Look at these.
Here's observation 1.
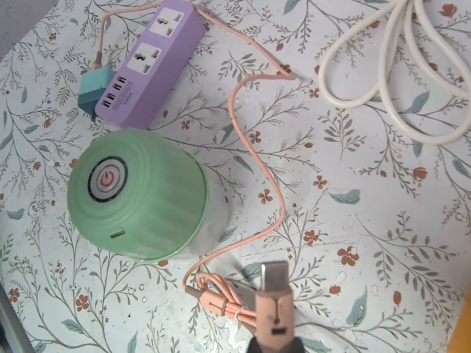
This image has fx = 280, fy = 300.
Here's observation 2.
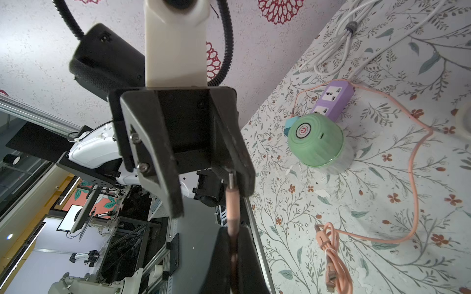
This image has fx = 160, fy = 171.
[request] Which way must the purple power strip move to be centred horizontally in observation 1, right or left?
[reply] Right.
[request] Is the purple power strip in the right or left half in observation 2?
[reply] Right.
